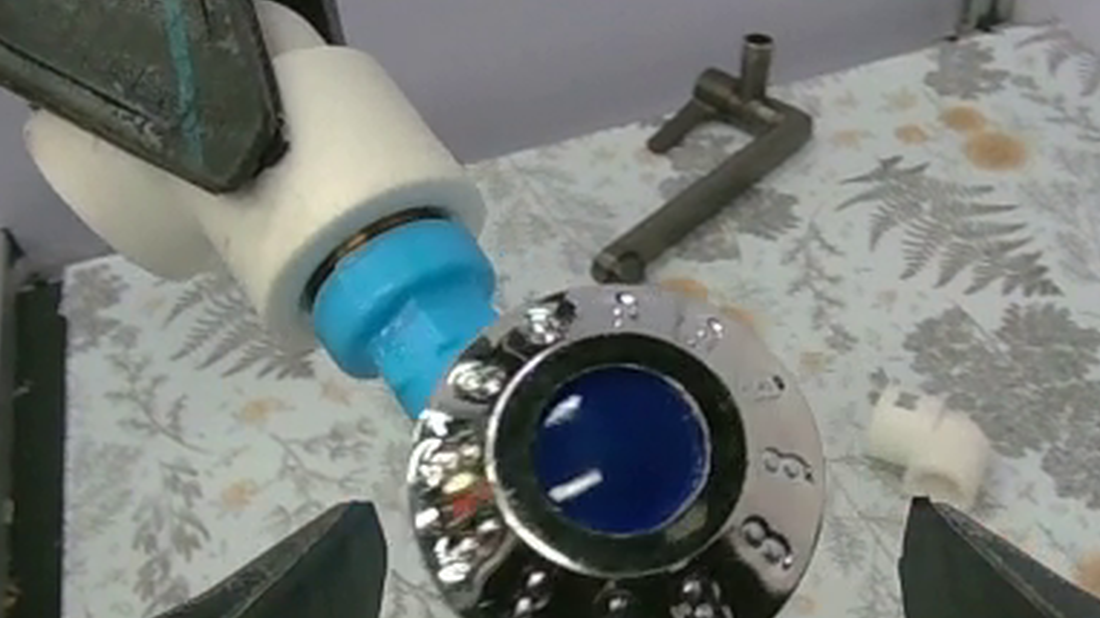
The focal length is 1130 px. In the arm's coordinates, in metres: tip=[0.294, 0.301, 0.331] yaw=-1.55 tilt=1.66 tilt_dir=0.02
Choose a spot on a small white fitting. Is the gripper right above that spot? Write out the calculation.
Small white fitting: at (928, 443)
Going straight down, the gripper lands at: (640, 533)
Offset right in the picture ≈ 0.119 m
Offset up in the picture ≈ 0.260 m
Picture right, in the arm's axes = (cos(yaw), sin(yaw)) = (cos(-1.55), sin(-1.55)) = (0.021, -1.000)
Picture up, in the arm's axes = (-sin(yaw), cos(yaw)) = (1.000, 0.021)
Move = offset right × picture right + offset up × picture up = 0.119 × (0.021, -1.000) + 0.260 × (1.000, 0.021) = (0.262, -0.114) m
Goal = tip + move = (0.294, 0.301) + (0.262, -0.114) = (0.556, 0.187) m
Length of the move = √(0.262² + (-0.114)²) = 0.286 m
Lined up (within 0.02 m)? 0.286 ≥ 0.02, so no
